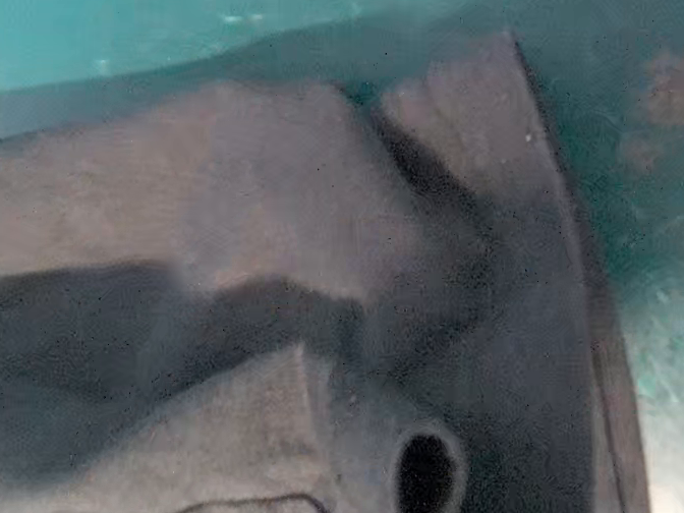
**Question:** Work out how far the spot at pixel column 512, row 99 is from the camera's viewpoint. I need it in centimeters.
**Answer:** 12.7 centimeters

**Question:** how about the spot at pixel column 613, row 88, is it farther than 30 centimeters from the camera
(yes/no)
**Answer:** No

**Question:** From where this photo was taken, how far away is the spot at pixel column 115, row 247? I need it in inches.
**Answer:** 6.2 inches

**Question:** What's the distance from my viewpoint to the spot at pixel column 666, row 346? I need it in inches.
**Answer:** 5.2 inches

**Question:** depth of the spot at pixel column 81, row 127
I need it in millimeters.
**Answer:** 154 millimeters

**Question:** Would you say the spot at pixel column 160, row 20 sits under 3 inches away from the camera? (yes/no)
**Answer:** No

